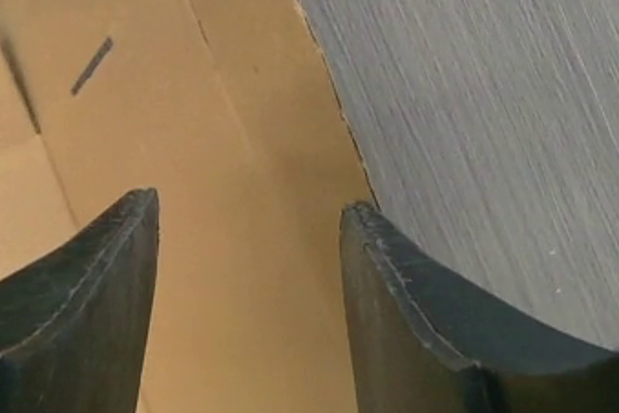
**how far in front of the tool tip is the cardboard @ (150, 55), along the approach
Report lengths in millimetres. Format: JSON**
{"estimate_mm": 79}

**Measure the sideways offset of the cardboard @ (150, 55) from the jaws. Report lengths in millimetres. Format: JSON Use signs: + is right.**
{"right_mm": -32}

